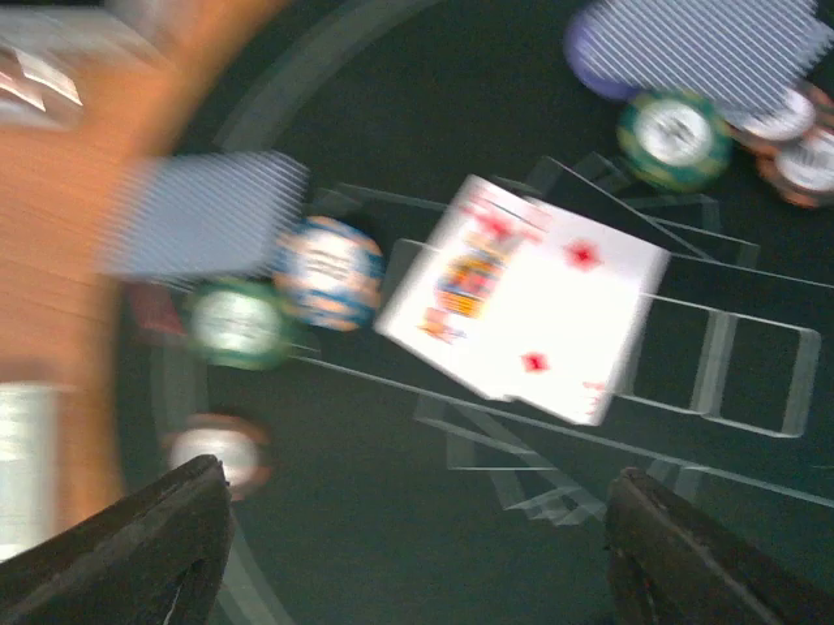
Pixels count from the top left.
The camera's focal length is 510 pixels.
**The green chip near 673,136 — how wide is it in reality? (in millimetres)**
44 mm

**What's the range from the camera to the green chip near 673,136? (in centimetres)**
21.2 cm

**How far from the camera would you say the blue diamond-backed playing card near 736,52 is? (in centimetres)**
22.3 cm

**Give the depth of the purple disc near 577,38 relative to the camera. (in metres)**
0.238 m

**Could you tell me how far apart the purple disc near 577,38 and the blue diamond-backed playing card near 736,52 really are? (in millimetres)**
69 mm

